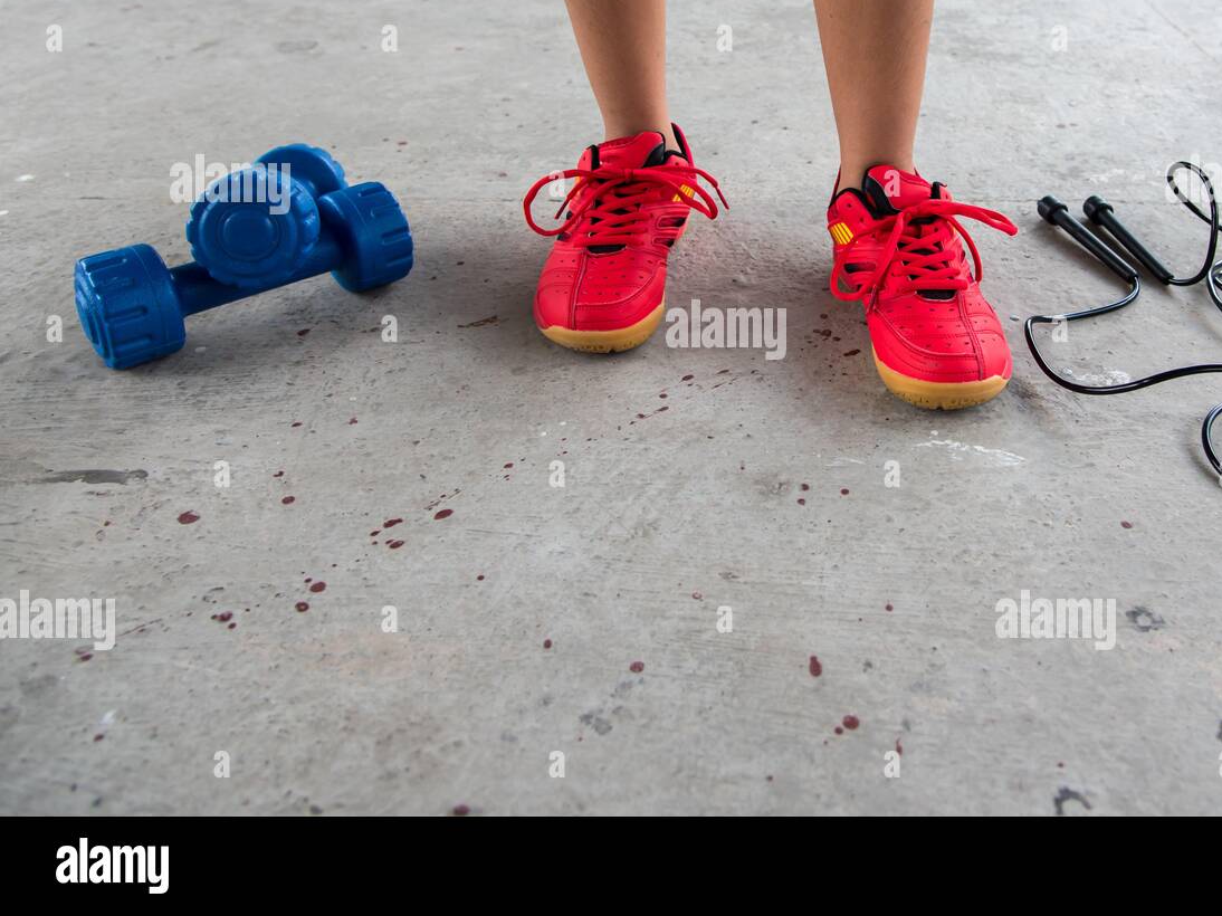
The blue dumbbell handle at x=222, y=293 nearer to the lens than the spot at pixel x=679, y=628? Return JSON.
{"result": false}
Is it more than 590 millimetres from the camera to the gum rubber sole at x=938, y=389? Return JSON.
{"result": true}
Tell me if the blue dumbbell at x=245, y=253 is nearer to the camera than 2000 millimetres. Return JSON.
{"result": true}
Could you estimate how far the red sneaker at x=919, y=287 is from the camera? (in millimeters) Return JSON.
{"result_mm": 963}
